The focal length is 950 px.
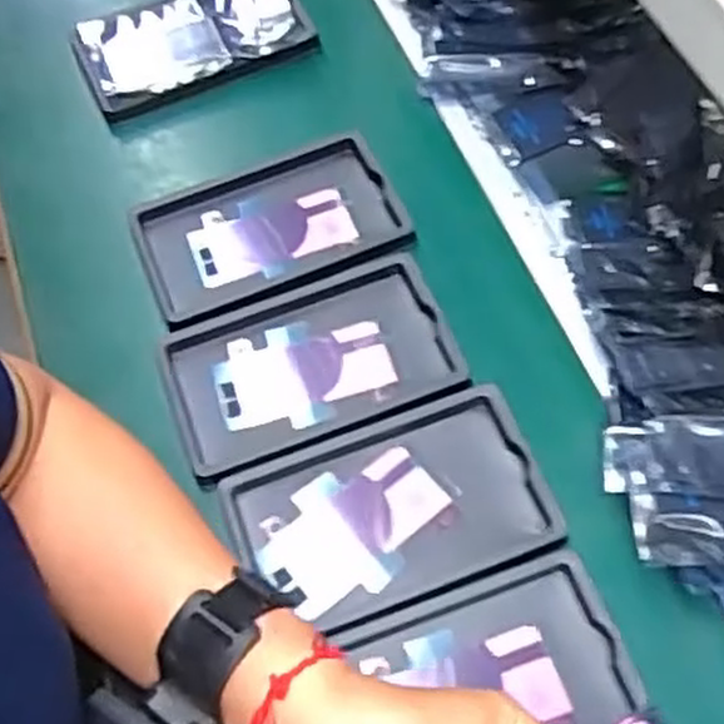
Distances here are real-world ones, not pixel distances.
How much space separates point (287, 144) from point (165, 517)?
297mm

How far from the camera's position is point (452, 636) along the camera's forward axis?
470 mm

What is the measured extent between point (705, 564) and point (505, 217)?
0.822ft

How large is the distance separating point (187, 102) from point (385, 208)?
0.166 meters

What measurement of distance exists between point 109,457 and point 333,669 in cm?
14.1

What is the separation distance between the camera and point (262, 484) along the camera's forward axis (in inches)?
19.75

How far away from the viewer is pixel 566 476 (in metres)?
0.515

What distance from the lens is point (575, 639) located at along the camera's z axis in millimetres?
469

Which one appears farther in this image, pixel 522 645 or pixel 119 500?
pixel 522 645

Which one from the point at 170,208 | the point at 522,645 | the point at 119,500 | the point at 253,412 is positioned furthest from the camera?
the point at 170,208

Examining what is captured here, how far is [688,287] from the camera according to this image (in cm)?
54.4

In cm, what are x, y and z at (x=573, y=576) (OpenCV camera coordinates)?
(10.3, 10.4, 47.4)

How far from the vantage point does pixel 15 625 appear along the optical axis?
320 millimetres

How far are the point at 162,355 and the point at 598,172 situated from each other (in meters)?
0.299

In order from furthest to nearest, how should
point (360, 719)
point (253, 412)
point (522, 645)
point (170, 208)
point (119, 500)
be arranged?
point (170, 208) > point (253, 412) > point (522, 645) > point (119, 500) > point (360, 719)

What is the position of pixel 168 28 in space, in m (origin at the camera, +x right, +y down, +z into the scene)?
(-0.139, -0.240, 0.663)

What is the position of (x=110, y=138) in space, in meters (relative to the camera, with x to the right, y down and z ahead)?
(-0.168, -0.149, 0.620)

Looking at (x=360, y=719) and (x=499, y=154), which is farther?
(x=499, y=154)

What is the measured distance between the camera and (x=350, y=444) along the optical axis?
513 millimetres

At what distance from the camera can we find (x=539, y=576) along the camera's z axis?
1.560 ft

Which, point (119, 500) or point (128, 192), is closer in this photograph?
point (119, 500)

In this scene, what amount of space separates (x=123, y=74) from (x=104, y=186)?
0.361 ft

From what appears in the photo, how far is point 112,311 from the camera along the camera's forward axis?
58.7 cm
